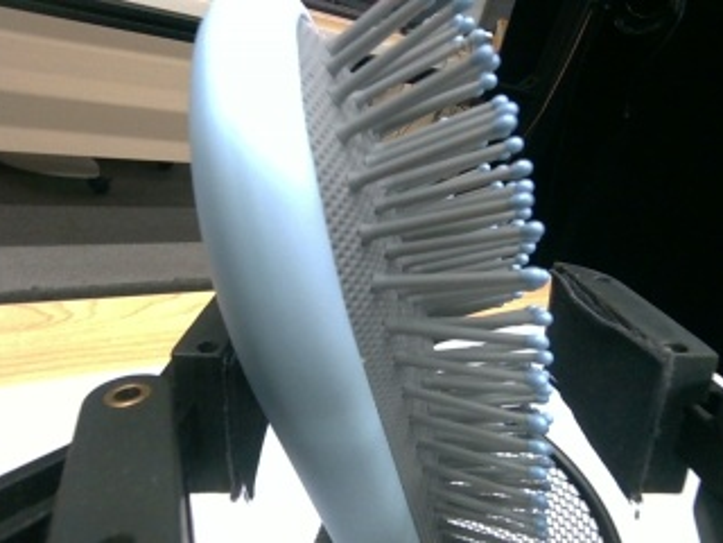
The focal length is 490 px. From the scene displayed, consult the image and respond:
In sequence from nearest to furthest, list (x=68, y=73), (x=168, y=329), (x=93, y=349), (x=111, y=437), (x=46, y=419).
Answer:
(x=111, y=437) → (x=46, y=419) → (x=93, y=349) → (x=168, y=329) → (x=68, y=73)

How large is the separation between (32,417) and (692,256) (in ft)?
4.33

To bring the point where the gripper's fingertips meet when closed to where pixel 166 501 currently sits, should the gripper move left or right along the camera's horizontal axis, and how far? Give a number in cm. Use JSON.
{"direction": "left", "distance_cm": 3.2}

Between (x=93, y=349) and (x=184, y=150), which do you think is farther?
(x=184, y=150)

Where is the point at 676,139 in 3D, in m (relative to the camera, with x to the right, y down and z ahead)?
(0.768, -0.322, 1.180)

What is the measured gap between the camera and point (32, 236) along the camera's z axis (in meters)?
1.39

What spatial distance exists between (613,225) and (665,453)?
1.43m

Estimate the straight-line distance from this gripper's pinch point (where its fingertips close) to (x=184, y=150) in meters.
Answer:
1.30

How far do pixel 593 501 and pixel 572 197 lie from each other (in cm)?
147.0

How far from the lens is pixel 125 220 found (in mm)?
1572

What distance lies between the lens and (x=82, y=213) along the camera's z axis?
5.056 feet

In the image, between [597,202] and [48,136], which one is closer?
[48,136]

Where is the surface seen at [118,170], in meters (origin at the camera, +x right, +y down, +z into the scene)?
(-0.912, -0.378, 1.842)

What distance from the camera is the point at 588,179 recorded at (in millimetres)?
1416

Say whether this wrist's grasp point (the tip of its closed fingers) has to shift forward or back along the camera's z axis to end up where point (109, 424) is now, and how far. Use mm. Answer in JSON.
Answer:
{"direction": "back", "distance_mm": 49}

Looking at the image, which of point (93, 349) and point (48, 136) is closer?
point (93, 349)

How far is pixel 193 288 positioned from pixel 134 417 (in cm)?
139.8

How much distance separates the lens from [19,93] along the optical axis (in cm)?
104.9

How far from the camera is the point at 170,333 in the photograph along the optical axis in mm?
333

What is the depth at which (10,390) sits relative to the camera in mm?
245

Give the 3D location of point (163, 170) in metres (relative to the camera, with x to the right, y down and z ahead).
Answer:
(-0.774, -0.394, 1.922)

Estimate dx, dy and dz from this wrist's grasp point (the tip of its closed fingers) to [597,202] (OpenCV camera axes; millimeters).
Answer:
(664, -204, 1278)

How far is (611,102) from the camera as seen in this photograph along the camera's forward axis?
132.3 centimetres

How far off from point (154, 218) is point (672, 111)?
1529 mm

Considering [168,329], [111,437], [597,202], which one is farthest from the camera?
[597,202]

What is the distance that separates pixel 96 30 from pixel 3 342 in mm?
990

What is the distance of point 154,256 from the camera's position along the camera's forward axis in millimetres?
1456
